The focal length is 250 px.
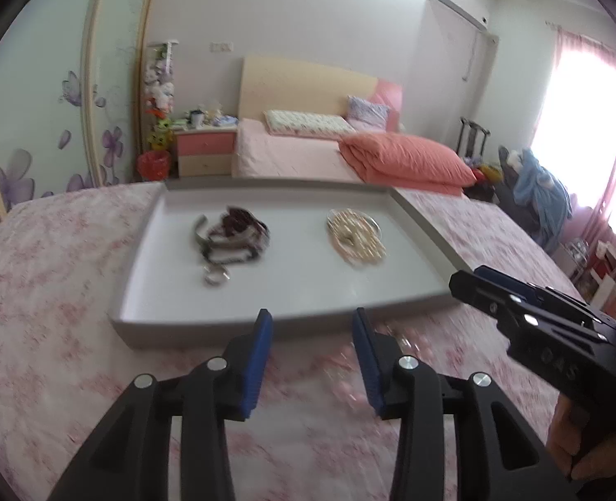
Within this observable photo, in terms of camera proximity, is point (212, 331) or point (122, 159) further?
point (122, 159)

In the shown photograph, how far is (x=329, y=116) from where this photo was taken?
1.945 metres

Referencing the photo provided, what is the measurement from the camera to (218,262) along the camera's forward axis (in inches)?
8.94

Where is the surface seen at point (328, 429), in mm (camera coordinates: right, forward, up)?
(12, 132, -114)

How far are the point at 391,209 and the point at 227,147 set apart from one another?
1.674 metres

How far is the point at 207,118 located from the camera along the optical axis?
165.0 cm

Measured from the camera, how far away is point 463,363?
0.180 metres

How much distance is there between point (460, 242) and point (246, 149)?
1.296m

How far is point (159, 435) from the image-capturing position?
1.96 inches

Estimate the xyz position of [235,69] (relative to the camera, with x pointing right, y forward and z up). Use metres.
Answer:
(-0.589, 1.594, 1.458)

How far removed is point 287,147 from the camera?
1452 mm

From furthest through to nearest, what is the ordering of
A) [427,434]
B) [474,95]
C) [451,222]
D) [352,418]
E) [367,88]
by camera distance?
[474,95] → [367,88] → [451,222] → [352,418] → [427,434]

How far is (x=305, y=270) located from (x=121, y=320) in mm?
168

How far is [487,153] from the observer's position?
2.168 metres

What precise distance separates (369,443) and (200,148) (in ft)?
6.377

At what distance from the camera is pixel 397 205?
13.80 inches

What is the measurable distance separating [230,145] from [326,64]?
109.9 cm

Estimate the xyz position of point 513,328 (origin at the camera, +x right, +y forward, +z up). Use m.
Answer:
(0.092, 0.081, -0.035)

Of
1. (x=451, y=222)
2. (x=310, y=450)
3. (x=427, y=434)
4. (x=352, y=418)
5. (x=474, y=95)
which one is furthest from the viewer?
(x=474, y=95)

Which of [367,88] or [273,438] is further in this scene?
[367,88]

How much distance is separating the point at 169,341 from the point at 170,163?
1960 mm

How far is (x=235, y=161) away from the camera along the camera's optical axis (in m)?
1.503

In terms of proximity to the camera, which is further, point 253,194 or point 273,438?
point 253,194
